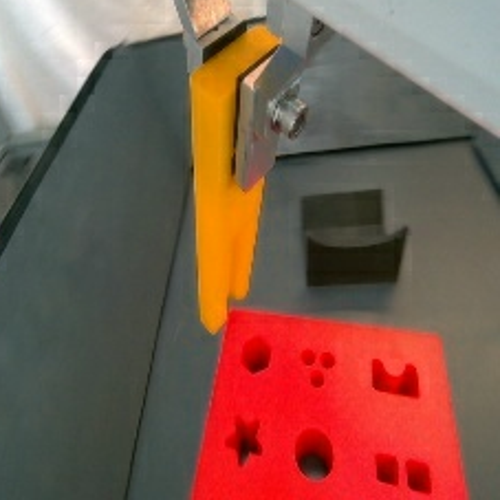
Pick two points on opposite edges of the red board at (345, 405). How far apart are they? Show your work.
Physical size ~ 22.8 cm
Edge pixels: (212, 405), (450, 405)
Size in pixels = 450 - 212 = 238 px
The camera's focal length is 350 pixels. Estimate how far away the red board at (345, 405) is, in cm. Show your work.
Depth = focal length * physical size / size in pixels = 350 * 22.8 / 238 = 33.5 cm
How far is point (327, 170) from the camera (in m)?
0.611
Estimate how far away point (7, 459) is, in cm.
32.0
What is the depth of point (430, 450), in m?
0.303
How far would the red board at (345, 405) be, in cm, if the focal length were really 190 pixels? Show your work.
Depth = focal length * physical size / size in pixels = 190 * 22.8 / 238 = 18.2 cm
